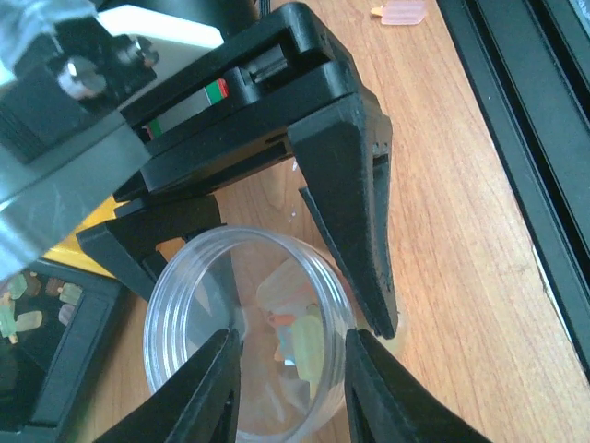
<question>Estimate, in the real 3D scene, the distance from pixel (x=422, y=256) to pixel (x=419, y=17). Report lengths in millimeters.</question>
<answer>155</answer>
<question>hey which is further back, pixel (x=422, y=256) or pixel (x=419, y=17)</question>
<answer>pixel (x=419, y=17)</answer>
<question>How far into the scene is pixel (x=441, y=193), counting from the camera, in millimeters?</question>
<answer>203</answer>
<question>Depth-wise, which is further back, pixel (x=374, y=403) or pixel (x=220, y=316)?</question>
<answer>pixel (x=220, y=316)</answer>
